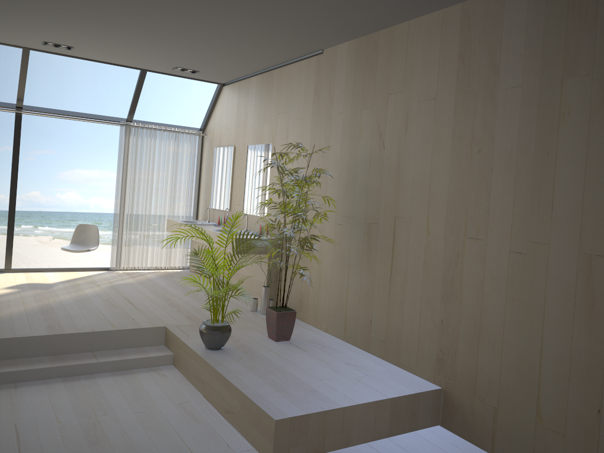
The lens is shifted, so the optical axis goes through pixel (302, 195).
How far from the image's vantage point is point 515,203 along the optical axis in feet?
10.8

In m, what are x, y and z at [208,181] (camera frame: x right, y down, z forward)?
(-1.38, -0.20, 7.70)

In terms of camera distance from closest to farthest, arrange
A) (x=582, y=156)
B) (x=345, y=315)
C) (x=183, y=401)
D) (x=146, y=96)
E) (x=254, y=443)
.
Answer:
(x=582, y=156), (x=254, y=443), (x=183, y=401), (x=345, y=315), (x=146, y=96)

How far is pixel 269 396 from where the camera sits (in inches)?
131

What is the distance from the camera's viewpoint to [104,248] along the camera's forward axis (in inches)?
665

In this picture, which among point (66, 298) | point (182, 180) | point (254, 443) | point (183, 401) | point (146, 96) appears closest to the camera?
point (254, 443)

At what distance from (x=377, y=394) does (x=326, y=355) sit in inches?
31.6

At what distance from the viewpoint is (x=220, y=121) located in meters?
7.45

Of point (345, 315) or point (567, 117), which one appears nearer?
point (567, 117)

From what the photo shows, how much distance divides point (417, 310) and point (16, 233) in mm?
15205

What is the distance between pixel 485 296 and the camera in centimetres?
344

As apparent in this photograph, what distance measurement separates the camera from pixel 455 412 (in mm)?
3588

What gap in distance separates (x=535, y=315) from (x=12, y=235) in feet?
20.5

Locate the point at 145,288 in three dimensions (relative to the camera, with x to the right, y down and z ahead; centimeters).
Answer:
(-189, 113, 632)

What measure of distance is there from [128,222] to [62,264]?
34.5 ft

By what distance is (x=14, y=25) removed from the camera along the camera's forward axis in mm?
5195

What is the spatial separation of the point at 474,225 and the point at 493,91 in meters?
0.90

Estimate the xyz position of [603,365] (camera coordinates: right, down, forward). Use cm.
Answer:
(160, 91, 277)

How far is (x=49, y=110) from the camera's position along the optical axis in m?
6.87

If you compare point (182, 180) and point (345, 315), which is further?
point (182, 180)

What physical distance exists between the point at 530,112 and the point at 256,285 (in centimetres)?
365

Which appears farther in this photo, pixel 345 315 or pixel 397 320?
pixel 345 315

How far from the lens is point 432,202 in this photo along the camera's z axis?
3.88 metres
